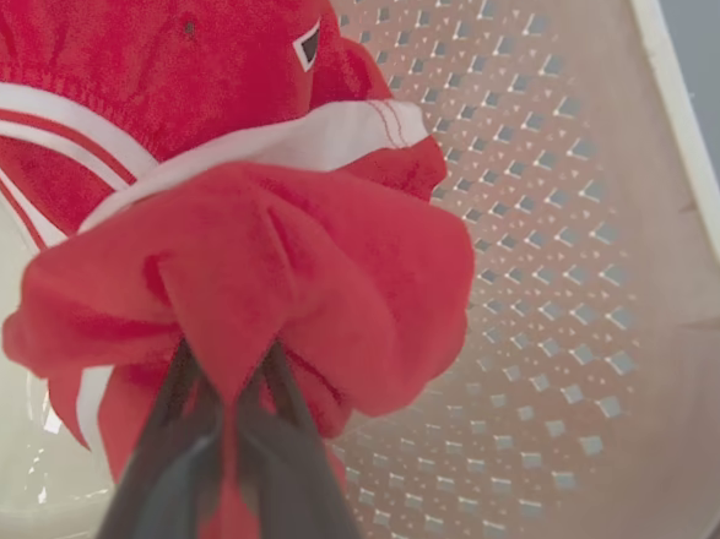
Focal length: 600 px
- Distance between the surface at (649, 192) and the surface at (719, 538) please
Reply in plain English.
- About 4 inches apart.
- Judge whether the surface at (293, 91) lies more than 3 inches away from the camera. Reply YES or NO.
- YES.
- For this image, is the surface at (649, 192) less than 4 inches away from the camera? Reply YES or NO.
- NO.
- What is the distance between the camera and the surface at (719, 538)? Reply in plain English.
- Around 6 inches.
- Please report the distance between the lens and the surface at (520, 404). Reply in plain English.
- Depth: 9 inches.
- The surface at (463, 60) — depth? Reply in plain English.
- I'd estimate 9 inches.
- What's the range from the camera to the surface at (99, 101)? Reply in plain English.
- The camera is 6 inches from the surface at (99, 101).
